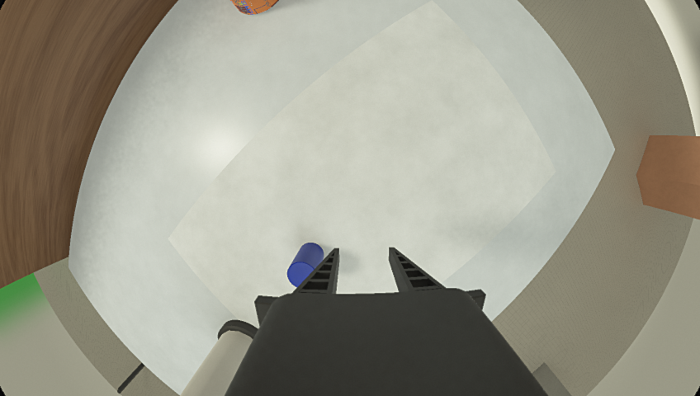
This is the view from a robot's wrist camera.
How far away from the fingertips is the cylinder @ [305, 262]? 11.2 cm.
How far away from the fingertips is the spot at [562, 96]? 41.0 cm.
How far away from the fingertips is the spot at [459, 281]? 23.6 cm.
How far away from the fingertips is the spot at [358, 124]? 18.2 cm.
